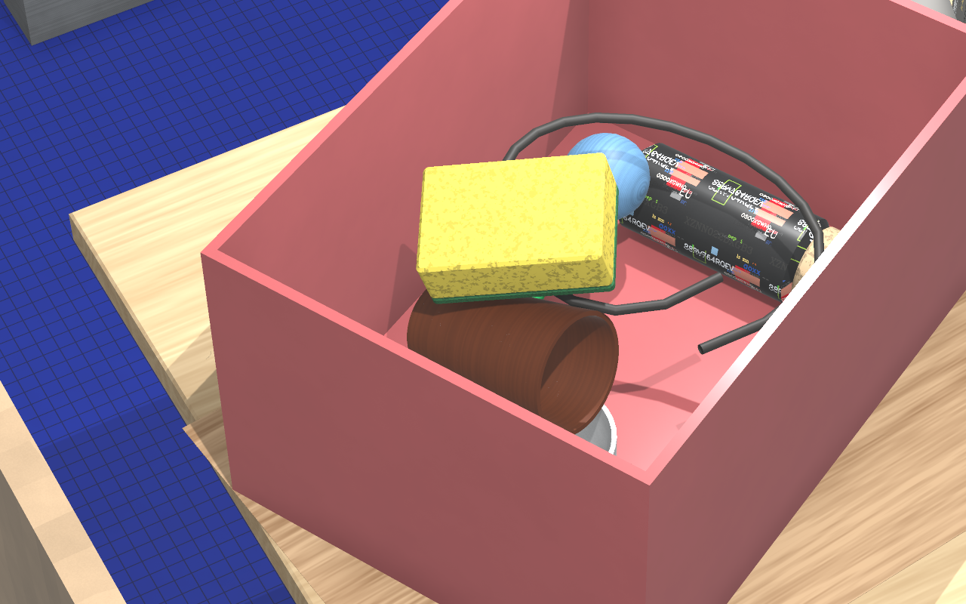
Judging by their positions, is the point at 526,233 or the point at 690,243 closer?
the point at 526,233

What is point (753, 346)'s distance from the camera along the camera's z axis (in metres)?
1.635

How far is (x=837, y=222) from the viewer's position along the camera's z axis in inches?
77.94

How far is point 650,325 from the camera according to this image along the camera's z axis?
193.2 centimetres

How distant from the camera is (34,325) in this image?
9.883ft

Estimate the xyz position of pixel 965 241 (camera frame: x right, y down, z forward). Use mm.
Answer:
(307, -38, 1899)

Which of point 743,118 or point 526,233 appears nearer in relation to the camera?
point 526,233

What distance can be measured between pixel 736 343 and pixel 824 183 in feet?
0.419

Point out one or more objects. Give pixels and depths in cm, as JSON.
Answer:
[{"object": "sponge", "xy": [518, 229], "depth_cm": 171.4}]

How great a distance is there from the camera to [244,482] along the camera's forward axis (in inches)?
72.46

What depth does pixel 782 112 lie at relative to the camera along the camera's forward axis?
1939 mm

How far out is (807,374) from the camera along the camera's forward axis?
68.16 inches

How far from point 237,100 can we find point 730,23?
1373 millimetres

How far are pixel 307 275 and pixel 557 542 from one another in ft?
0.816

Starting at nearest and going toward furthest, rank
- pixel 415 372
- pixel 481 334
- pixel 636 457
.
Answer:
1. pixel 415 372
2. pixel 481 334
3. pixel 636 457

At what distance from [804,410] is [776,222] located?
0.190 m

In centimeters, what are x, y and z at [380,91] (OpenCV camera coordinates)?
(-6.1, -12.5, 177.9)

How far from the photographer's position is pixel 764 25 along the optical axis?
189.4 cm
